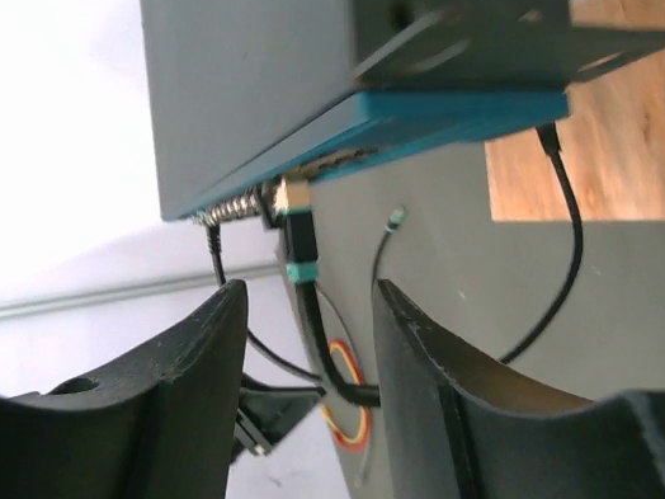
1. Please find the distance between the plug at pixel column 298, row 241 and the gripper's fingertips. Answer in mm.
about 14 mm
